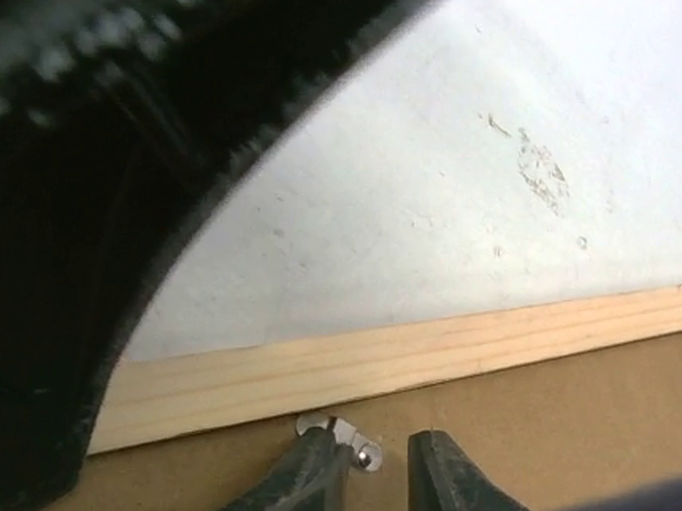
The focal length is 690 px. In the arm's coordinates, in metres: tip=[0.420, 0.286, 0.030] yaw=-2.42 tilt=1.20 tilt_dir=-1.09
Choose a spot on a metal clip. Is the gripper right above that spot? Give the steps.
Metal clip: pixel (368, 456)
Where the gripper would land: (350, 449)
Error right in the picture ≈ 0.006 m
Error up in the picture ≈ -0.001 m
Picture right, in the arm's axes = (cos(yaw), sin(yaw)) = (cos(-2.42), sin(-2.42)) = (-0.751, -0.661)
Picture up, in the arm's axes = (-sin(yaw), cos(yaw)) = (0.661, -0.751)
Move = error right * picture right + error up * picture up = 0.006 * (-0.751, -0.661) + (-0.001) * (0.661, -0.751) = (-0.005, -0.003) m
Target = tip + move = (0.420, 0.286) + (-0.005, -0.003) = (0.415, 0.283) m
Length of the move = sqrt((-0.005)^2 + (-0.003)^2) = 0.006 m
Lined up (within 0.02 m)? 0.006 < 0.02, so yes
